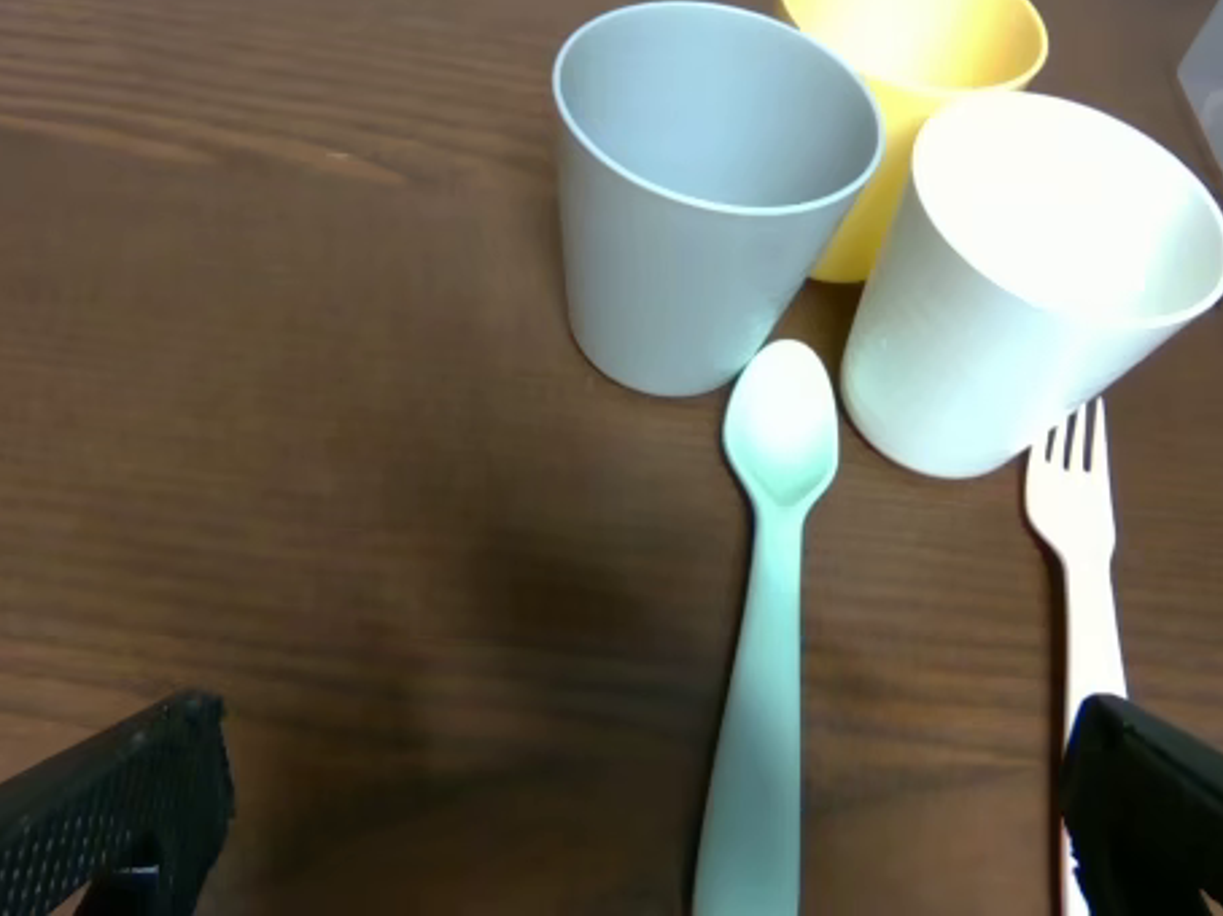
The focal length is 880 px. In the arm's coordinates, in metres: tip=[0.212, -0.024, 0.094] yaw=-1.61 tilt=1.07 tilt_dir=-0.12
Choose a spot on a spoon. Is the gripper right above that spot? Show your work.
Spoon: at (779, 418)
Going straight down, the gripper lands at: (550, 879)
Offset right in the image ≈ 0.056 m
Offset up in the image ≈ 0.116 m
Image right, in the arm's axes = (cos(yaw), sin(yaw)) = (cos(-1.61), sin(-1.61)) = (-0.039, -0.999)
Image up, in the arm's axes = (-sin(yaw), cos(yaw)) = (0.999, -0.039)
Move = offset right × image right + offset up × image up = 0.056 × (-0.039, -0.999) + 0.116 × (0.999, -0.039) = (0.114, -0.060) m
Goal = tip + move = (0.212, -0.024) + (0.114, -0.060) = (0.326, -0.084) m
Length of the move = √(0.114² + (-0.060)²) = 0.129 m
Lined up (within 0.02 m)? 0.129 ≥ 0.02, so no
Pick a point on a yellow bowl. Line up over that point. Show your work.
Yellow bowl: at (911, 9)
Going straight down, the gripper lands at: (550, 879)
Offset right in the image ≈ 0.090 m
Offset up in the image ≈ 0.230 m
Image right, in the arm's axes = (cos(yaw), sin(yaw)) = (cos(-1.61), sin(-1.61)) = (-0.039, -0.999)
Image up, in the arm's axes = (-sin(yaw), cos(yaw)) = (0.999, -0.039)
Move = offset right × image right + offset up × image up = 0.090 × (-0.039, -0.999) + 0.230 × (0.999, -0.039) = (0.226, -0.099) m
Goal = tip + move = (0.212, -0.024) + (0.226, -0.099) = (0.438, -0.123) m
Length of the move = √(0.226² + (-0.099)²) = 0.247 m
Lined up to begin with (within 0.02 m)? 0.247 ≥ 0.02, so no
